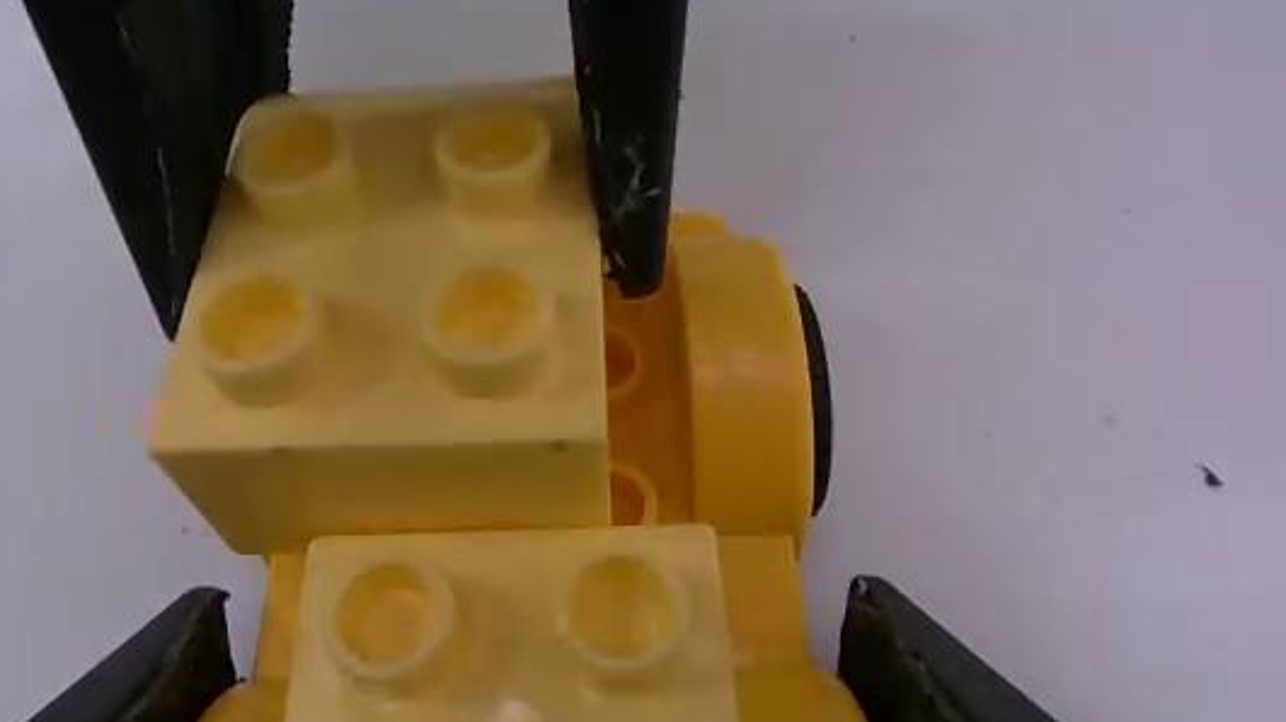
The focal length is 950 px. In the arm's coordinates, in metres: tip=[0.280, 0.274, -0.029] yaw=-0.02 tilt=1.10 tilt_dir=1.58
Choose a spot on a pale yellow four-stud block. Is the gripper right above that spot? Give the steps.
Pale yellow four-stud block: at (364, 342)
Where the gripper would land: (540, 643)
Gap right in the picture: about -0.010 m
Gap up in the picture: about 0.011 m
Picture right, in the arm's axes = (cos(yaw), sin(yaw)) = (cos(-0.02), sin(-0.02)) = (1.000, -0.020)
Picture up, in the arm's axes = (-sin(yaw), cos(yaw)) = (0.020, 1.000)
Move = gap right * picture right + gap up * picture up = -0.010 * (1.000, -0.020) + 0.011 * (0.020, 1.000) = (-0.010, 0.011) m
Target = tip + move = (0.280, 0.274) + (-0.010, 0.011) = (0.270, 0.285) m
Distance to move = sqrt((-0.010)^2 + 0.011^2) = 0.015 m
Lined up (within 0.02 m)? 0.015 < 0.02, so yes
